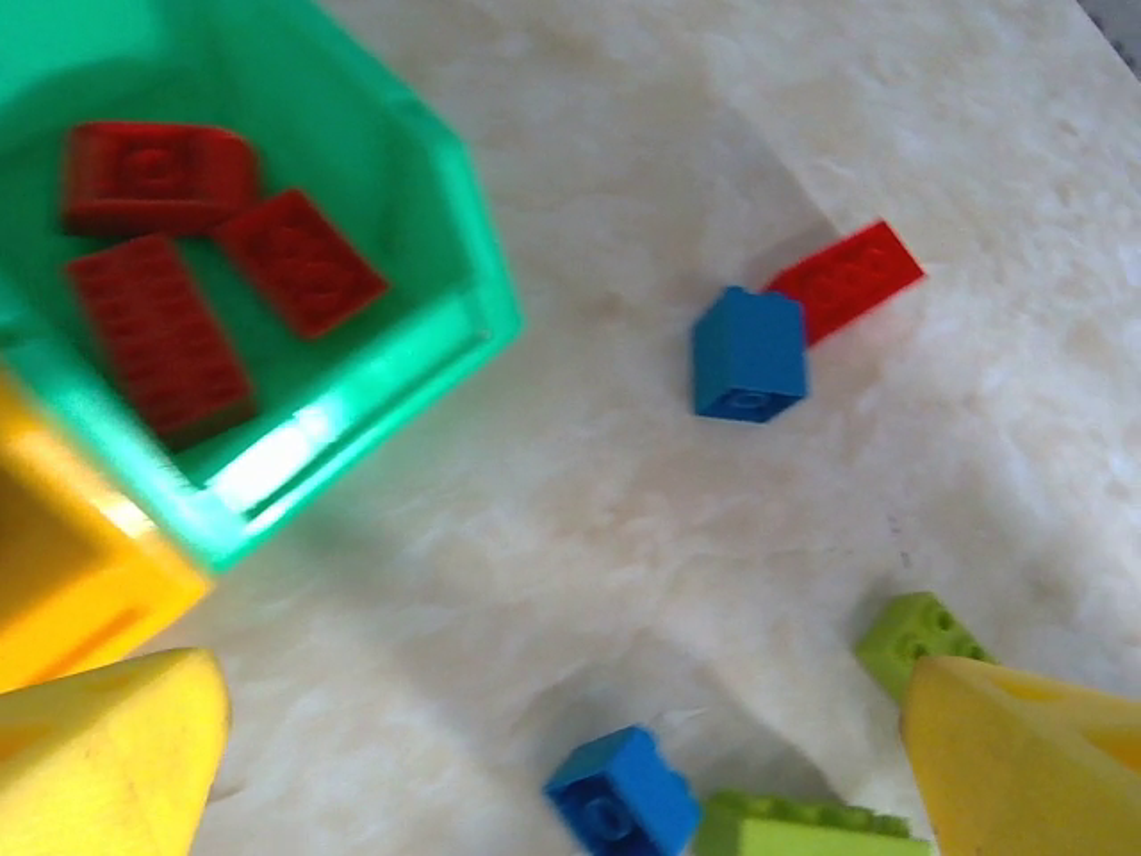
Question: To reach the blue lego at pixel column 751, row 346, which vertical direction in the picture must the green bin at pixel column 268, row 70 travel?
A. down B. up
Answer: A

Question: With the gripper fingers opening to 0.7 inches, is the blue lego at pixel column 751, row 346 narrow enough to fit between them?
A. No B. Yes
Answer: A

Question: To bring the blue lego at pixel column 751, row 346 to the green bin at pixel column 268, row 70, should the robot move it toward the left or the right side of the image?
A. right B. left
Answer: B

